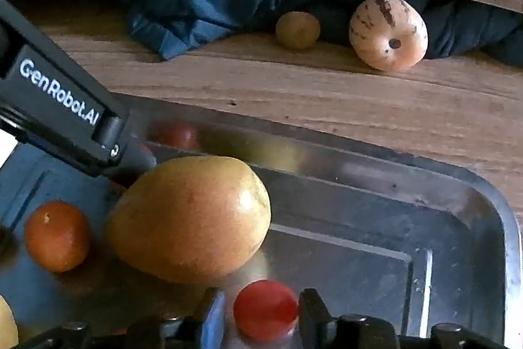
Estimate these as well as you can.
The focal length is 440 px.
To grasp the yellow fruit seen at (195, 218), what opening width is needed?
6.7 cm
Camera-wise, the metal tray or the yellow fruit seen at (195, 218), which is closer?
The yellow fruit
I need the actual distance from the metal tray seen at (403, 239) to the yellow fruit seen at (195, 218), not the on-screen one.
10.5 cm
